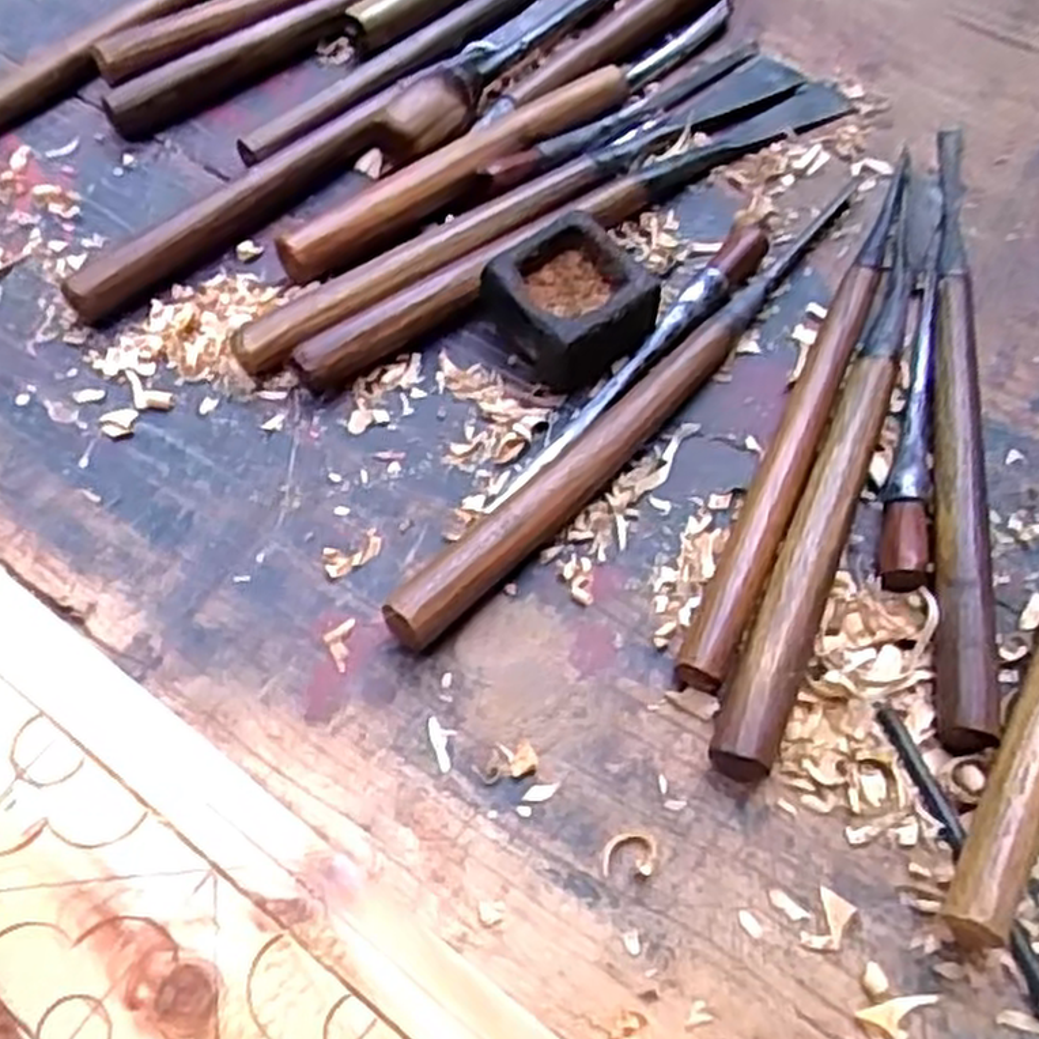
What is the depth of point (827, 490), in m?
0.335
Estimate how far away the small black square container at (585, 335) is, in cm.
36.6
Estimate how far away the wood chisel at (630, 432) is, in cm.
35.1
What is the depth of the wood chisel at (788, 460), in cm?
35.4
